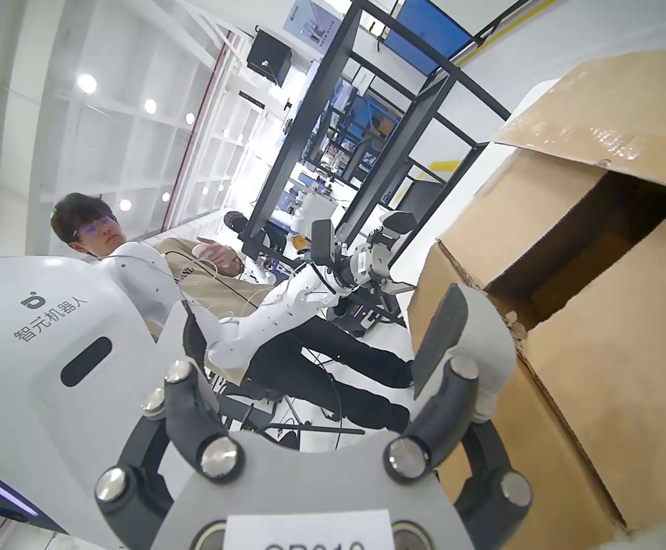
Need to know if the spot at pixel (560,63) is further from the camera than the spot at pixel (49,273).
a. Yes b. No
a
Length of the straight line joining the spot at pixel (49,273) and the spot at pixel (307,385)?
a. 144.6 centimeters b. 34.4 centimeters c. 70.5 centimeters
c
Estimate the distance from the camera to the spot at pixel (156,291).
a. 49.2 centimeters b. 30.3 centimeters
a
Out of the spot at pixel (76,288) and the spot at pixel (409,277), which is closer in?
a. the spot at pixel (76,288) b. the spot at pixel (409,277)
a
